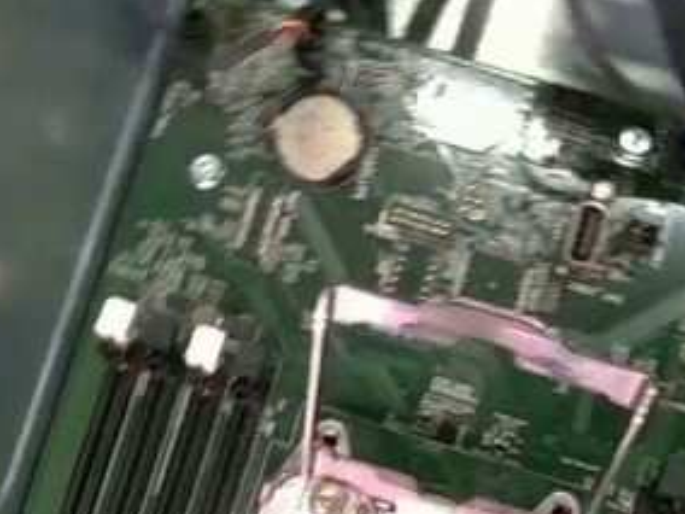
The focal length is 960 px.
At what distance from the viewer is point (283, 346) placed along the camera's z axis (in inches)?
8.83

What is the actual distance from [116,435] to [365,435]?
0.057m

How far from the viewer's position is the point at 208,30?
0.775 ft

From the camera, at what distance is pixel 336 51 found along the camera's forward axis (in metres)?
0.236

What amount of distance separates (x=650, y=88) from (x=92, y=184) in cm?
13.6

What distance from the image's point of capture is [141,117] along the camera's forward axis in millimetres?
235

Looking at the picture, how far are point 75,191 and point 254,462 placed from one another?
7.1 centimetres

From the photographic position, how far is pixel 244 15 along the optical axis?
0.239 meters

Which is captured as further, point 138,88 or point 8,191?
point 138,88

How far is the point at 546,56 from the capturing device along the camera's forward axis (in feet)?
0.801

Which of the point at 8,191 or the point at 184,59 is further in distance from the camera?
the point at 184,59

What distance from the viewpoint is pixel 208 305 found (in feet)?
0.748

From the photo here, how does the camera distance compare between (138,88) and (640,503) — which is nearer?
(640,503)

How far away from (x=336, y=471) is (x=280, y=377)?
0.094ft

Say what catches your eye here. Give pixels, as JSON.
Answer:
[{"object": "cpu cover", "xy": [476, 319]}]

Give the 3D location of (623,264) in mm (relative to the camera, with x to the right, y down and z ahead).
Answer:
(66, 2, 219)

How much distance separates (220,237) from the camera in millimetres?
231

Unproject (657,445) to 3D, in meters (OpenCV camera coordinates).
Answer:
(0.072, 0.043, 0.211)
